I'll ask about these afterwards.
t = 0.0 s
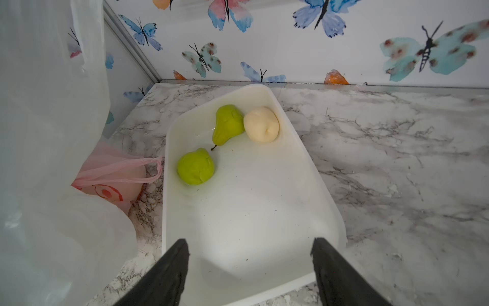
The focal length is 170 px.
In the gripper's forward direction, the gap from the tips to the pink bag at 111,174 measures 211 millimetres.
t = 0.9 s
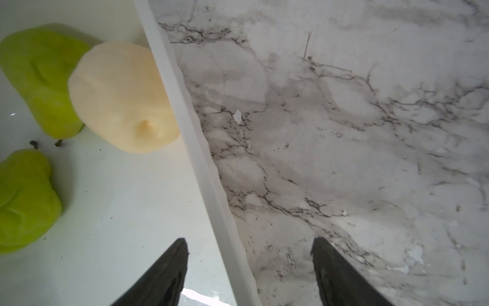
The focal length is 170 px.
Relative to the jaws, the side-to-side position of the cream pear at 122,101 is 77 millimetres left.
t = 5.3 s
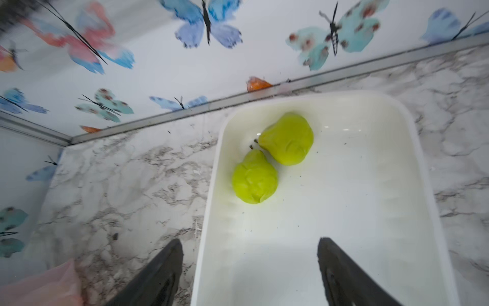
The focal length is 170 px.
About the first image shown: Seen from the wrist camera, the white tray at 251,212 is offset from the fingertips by 8 millimetres right.
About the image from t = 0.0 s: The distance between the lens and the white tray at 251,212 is 312 millimetres.
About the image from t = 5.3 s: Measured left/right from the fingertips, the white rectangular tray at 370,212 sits 169 millimetres right.
